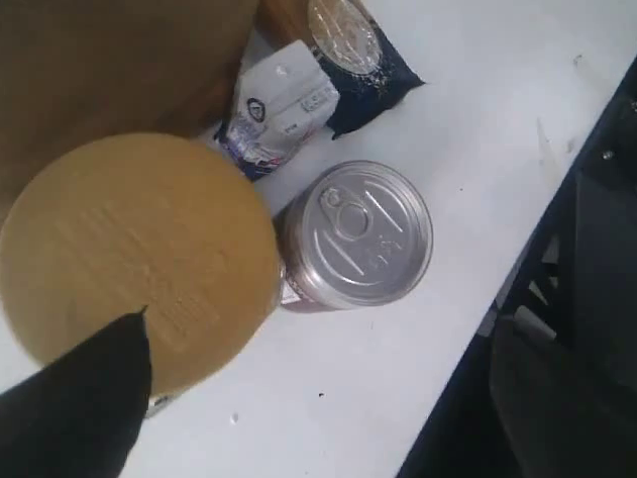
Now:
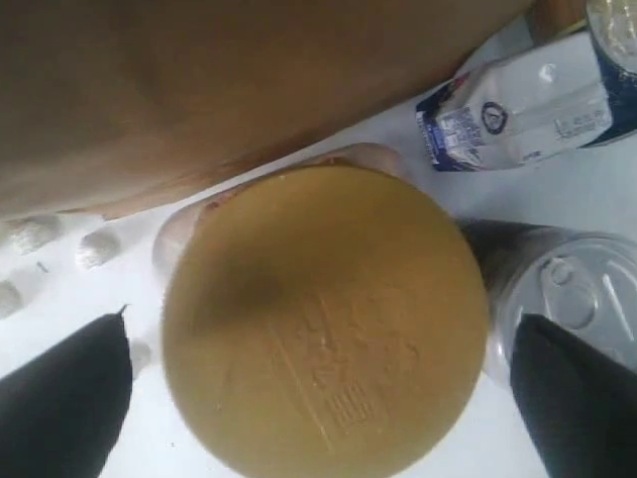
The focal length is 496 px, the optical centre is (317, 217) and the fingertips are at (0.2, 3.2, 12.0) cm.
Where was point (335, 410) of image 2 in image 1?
[171, 317]
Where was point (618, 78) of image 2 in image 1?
[352, 79]
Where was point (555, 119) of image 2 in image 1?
[299, 100]
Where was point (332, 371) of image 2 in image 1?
[160, 287]
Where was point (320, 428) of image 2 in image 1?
[163, 336]
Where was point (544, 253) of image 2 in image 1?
[316, 184]
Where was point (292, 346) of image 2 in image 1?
[121, 277]
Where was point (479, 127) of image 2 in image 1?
[252, 123]
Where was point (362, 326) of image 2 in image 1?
[176, 248]
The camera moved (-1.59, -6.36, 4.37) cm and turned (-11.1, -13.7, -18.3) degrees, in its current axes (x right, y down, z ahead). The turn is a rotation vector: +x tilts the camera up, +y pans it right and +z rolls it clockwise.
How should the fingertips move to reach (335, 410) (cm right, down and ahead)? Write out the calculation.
In image 1: (171, 317)
Lens distortion: small
Without the rotation = (171, 317) rotated by (11.1, 13.7, 18.3) degrees = (285, 189)
Disparity in y = 189 − 410 = -221 px
Pixels from centre = 189 − 217 = -28 px
Depth = (focal length × move down − pixels from centre × move ahead) ÷ disparity = (496 × (-6.36) − (-28) × 4.37) ÷ (-221) = (-3154.56 − (-122.36)) ÷ (-221) = -3032.2 ÷ (-221) = 13.7 cm
Right of the camera = (x − centre x) × depth ÷ focal length = (335 − 317) × 13.7 ÷ 496 = 0.5 cm
Down from the camera = (y − centre y) × depth ÷ focal length = (410 − 217) × 13.7 ÷ 496 = 5.3 cm
From the fingertips = (right, down, depth) − fingertips = (0.5, 5.3, 13.7) − (0.2, 3.2, 12.0) = (0.3, 2.1, 1.7) cm
Would closing now pinch that exact spot? no
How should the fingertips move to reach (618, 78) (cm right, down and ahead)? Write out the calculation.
In image 1: (352, 79)
Lens distortion: small
Without the rotation = (352, 79) rotated by (11.1, 13.7, 18.3) degrees = (547, -1)
Disparity in y = -1 − 78 = -79 px
Pixels from centre = -1 − 217 = -218 px
Depth = (focal length × move down − pixels from centre × move ahead) ÷ disparity = (496 × (-6.36) − (-218) × 4.37) ÷ (-79) = (-3154.56 − (-952.66)) ÷ (-79) = -2201.9 ÷ (-79) = 27.9 cm
Right of the camera ≈ 16.7 cm
Down from the camera ≈ -7.7 cm
From the fingertips = (right, down, depth) − fingertips = (16.7, -7.7, 27.9) − (0.2, 3.2, 12.0) = (16.5, -10.9, 15.9) cm
Would closing now pinch that exact spot? no
